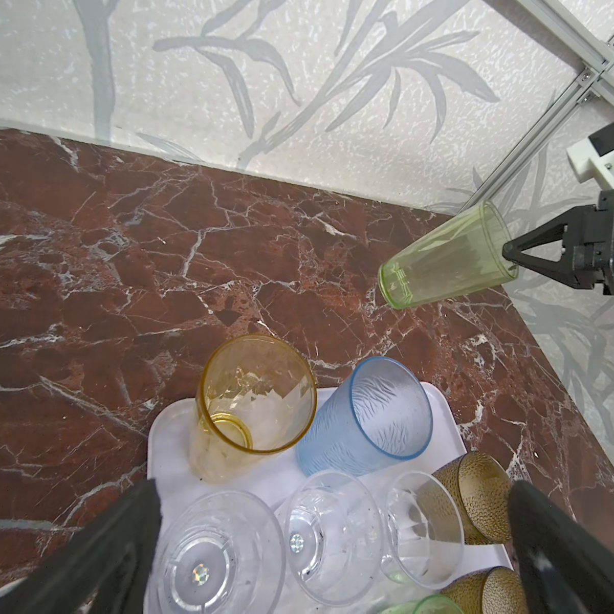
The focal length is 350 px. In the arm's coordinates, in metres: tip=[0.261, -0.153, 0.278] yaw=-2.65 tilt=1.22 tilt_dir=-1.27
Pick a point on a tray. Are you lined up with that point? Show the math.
Tray: pixel (276, 478)
Going straight down, the gripper lands at: (184, 583)
Offset right in the picture: about 0.068 m
Offset up in the picture: about 0.082 m
Picture right, in the arm's axes = (cos(yaw), sin(yaw)) = (cos(-2.65), sin(-2.65)) = (-0.882, -0.472)
Picture up, in the arm's axes = (-sin(yaw), cos(yaw)) = (0.472, -0.882)
Move = offset right * picture right + offset up * picture up = 0.068 * (-0.882, -0.472) + 0.082 * (0.472, -0.882) = (-0.021, -0.104) m
Goal = tip + move = (0.261, -0.153) + (-0.021, -0.104) = (0.240, -0.257) m
Distance to move = sqrt((-0.021)^2 + (-0.104)^2) = 0.106 m
Lined up (within 0.02 m)? 0.106 >= 0.02, so no
